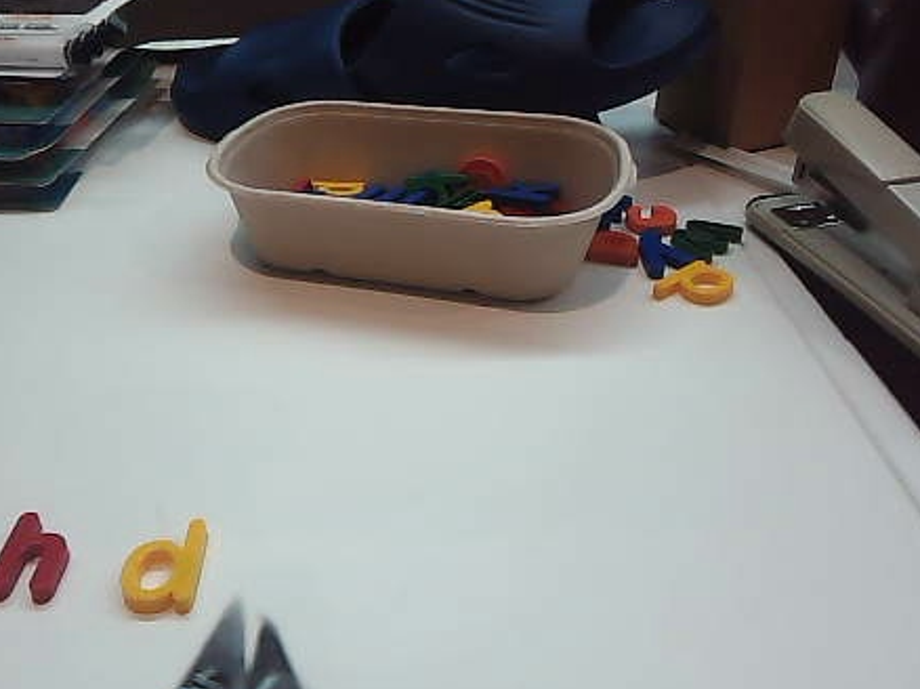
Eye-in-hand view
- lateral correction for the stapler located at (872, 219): right
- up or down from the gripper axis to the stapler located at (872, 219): down
